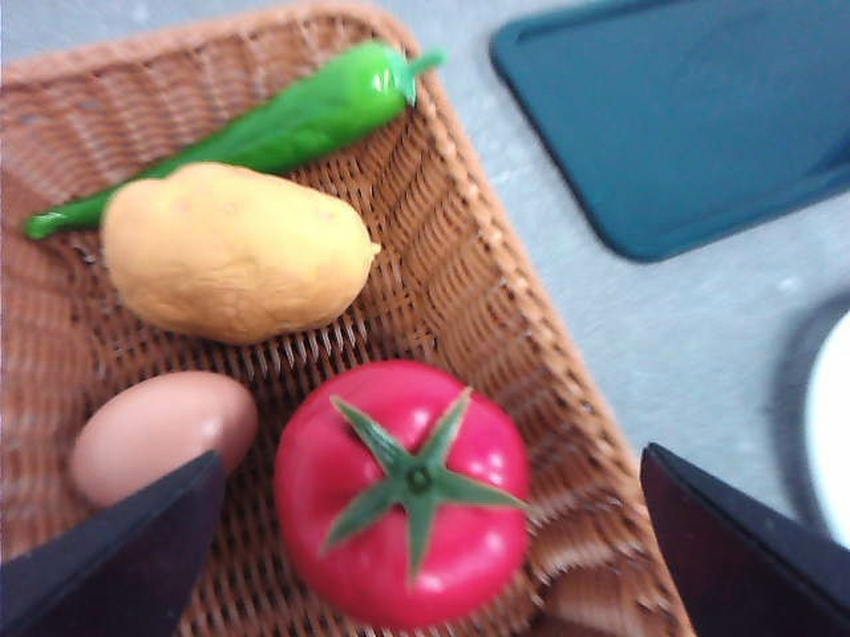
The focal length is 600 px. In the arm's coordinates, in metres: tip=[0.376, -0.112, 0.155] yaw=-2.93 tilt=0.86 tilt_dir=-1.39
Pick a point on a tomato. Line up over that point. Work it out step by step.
Tomato: pixel (405, 495)
Spot straight below the gripper: (433, 510)
Gap right in the picture ≈ -0.007 m
Gap up in the picture ≈ 0.004 m
Picture right, in the arm's axes = (cos(yaw), sin(yaw)) = (cos(-2.93), sin(-2.93)) = (-0.978, -0.210)
Picture up, in the arm's axes = (-sin(yaw), cos(yaw)) = (0.210, -0.978)
Move = gap right × picture right + gap up × picture up = -0.007 × (-0.978, -0.210) + 0.004 × (0.210, -0.978) = (0.008, -0.002) m
Goal = tip + move = (0.376, -0.112) + (0.008, -0.002) = (0.384, -0.114) m
Length of the move = √(0.008² + (-0.002)²) = 0.008 m
Lined up before the move (within 0.02 m)? 0.008 < 0.02, so yes
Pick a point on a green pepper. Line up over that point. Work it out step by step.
Green pepper: pixel (272, 126)
Spot straight below the gripper: (433, 510)
Gap right in the picture ≈ -0.065 m
Gap up in the picture ≈ 0.156 m
Picture right, in the arm's axes = (cos(yaw), sin(yaw)) = (cos(-2.93), sin(-2.93)) = (-0.978, -0.210)
Picture up, in the arm's axes = (-sin(yaw), cos(yaw)) = (0.210, -0.978)
Move = gap right × picture right + gap up × picture up = -0.065 × (-0.978, -0.210) + 0.156 × (0.210, -0.978) = (0.096, -0.139) m
Goal = tip + move = (0.376, -0.112) + (0.096, -0.139) = (0.472, -0.251) m
Length of the move = √(0.096² + (-0.139)²) = 0.169 m
Lined up before the move (within 0.02 m)? 0.169 ≥ 0.02, so no
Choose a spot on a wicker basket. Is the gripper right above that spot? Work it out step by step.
Wicker basket: pixel (525, 345)
Spot straight below the gripper: (433, 510)
Gap right in the picture ≈ 0.033 m
Gap up in the picture ≈ 0.060 m
Picture right, in the arm's axes = (cos(yaw), sin(yaw)) = (cos(-2.93), sin(-2.93)) = (-0.978, -0.210)
Picture up, in the arm's axes = (-sin(yaw), cos(yaw)) = (0.210, -0.978)
Move = gap right × picture right + gap up × picture up = 0.033 × (-0.978, -0.210) + 0.060 × (0.210, -0.978) = (-0.020, -0.066) m
Goal = tip + move = (0.376, -0.112) + (-0.020, -0.066) = (0.356, -0.178) m
Length of the move = √((-0.020)² + (-0.066)²) = 0.069 m
Lined up (within 0.02 m)? 0.069 ≥ 0.02, so no
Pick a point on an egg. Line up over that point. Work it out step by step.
Egg: pixel (164, 433)
Spot straight below the gripper: (433, 510)
Gap right in the picture ≈ -0.087 m
Gap up in the picture ≈ 0.029 m
Picture right, in the arm's axes = (cos(yaw), sin(yaw)) = (cos(-2.93), sin(-2.93)) = (-0.978, -0.210)
Picture up, in the arm's axes = (-sin(yaw), cos(yaw)) = (0.210, -0.978)
Move = gap right × picture right + gap up × picture up = -0.087 × (-0.978, -0.210) + 0.029 × (0.210, -0.978) = (0.091, -0.010) m
Goal = tip + move = (0.376, -0.112) + (0.091, -0.010) = (0.467, -0.122) m
Length of the move = √(0.091² + (-0.010)²) = 0.092 m
Lined up before the move (within 0.02 m)? 0.092 ≥ 0.02, so no
